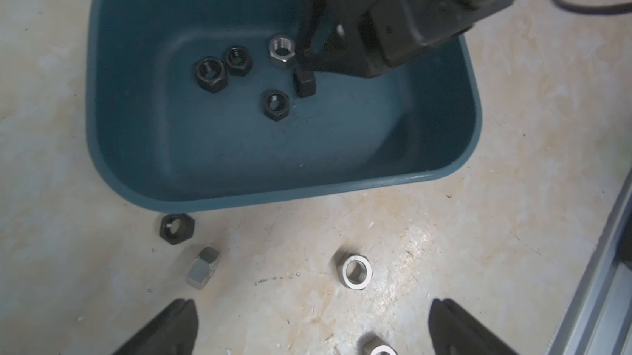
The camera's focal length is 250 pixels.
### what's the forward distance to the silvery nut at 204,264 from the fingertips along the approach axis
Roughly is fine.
Approx. 58 mm

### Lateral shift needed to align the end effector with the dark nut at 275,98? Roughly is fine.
24 mm left

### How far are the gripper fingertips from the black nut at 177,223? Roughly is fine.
Approx. 133 mm

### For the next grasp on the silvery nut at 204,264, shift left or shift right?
Left

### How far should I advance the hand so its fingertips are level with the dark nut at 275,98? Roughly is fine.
Approx. 150 mm

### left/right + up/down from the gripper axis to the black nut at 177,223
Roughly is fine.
95 mm left, 36 mm down

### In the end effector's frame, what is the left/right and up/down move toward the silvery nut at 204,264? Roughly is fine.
66 mm left, 45 mm down

